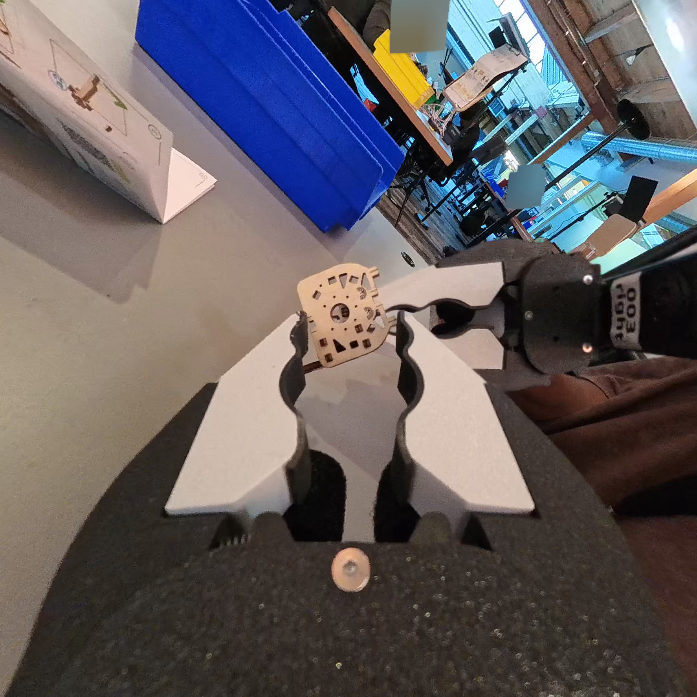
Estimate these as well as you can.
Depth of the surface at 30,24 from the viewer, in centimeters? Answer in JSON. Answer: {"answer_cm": 13.9}
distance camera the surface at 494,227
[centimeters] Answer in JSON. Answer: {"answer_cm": 357.4}
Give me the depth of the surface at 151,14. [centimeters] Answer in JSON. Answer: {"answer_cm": 30.9}
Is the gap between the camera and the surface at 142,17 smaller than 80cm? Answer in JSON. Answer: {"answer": true}
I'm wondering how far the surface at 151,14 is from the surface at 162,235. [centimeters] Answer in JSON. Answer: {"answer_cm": 26.5}
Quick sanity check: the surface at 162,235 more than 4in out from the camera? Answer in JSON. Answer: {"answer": true}
